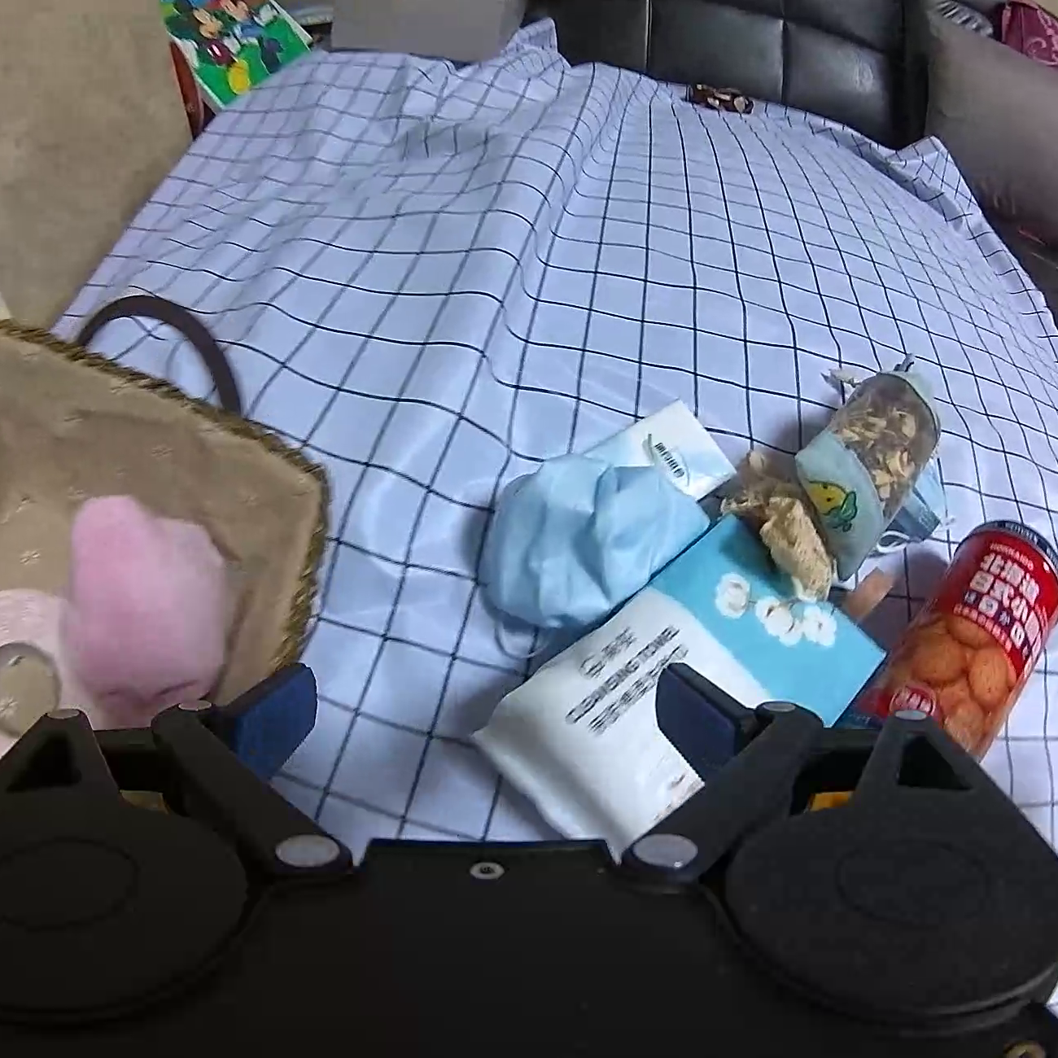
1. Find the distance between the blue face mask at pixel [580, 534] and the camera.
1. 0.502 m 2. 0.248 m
2
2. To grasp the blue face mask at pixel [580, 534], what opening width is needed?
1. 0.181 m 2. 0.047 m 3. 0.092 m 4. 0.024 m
3
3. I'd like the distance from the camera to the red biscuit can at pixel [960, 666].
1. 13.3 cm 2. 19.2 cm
2
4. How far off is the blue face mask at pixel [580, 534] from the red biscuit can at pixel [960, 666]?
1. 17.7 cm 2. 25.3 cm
1
